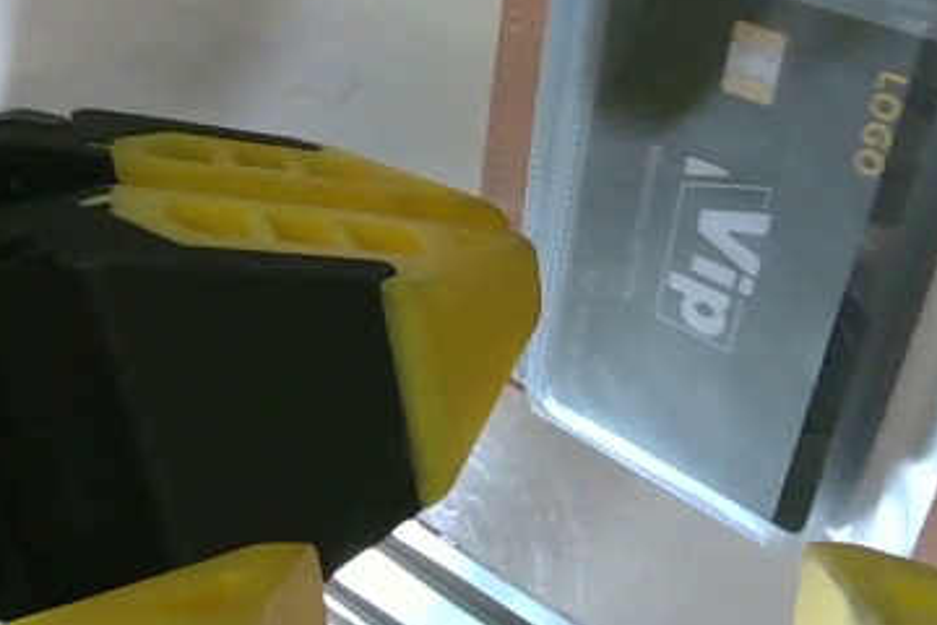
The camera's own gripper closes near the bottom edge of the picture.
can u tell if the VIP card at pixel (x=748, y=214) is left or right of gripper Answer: Right
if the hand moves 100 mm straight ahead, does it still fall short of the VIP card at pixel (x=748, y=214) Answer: No
